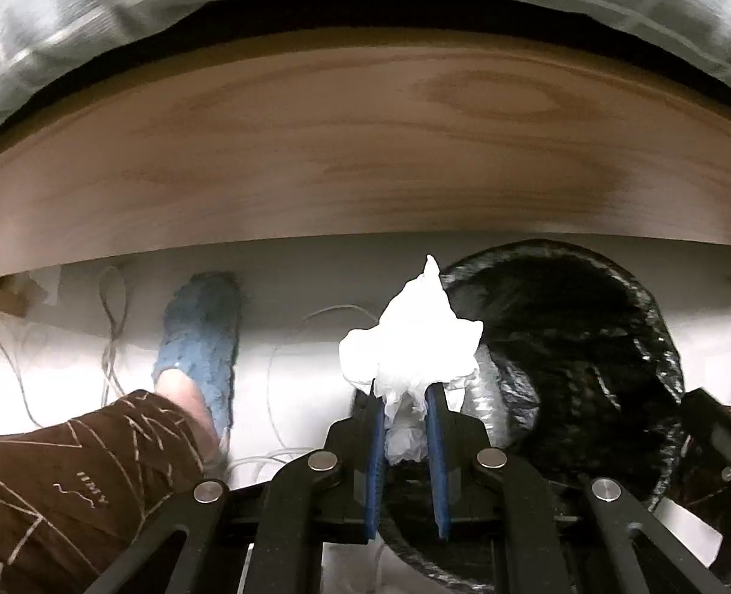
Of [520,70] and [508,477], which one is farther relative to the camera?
[520,70]

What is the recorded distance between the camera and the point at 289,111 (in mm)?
133

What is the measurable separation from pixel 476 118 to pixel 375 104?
4.3 centimetres

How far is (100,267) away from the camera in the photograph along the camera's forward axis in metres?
0.533

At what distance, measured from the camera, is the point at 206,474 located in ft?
1.482

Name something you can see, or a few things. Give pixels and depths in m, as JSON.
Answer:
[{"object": "crumpled white tissue", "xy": [411, 339], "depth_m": 0.130}, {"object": "wooden side board", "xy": [396, 162], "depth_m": 0.172}, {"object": "black bag", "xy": [581, 365], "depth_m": 0.324}]

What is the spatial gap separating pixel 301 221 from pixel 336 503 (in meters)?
0.192

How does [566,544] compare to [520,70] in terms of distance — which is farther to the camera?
[520,70]

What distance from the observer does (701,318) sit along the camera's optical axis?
0.489 meters

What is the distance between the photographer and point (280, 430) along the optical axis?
0.477 metres

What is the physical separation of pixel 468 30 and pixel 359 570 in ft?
1.858

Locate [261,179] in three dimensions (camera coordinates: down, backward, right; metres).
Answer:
(-0.061, -0.182, -0.055)

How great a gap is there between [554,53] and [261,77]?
0.347ft

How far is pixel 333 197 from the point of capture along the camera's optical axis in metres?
0.207

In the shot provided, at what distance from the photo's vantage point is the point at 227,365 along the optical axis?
471mm

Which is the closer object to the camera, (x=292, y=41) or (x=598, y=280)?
(x=292, y=41)

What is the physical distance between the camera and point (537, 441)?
42.0cm

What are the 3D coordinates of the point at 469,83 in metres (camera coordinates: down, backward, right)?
(-0.080, -0.117, 0.037)
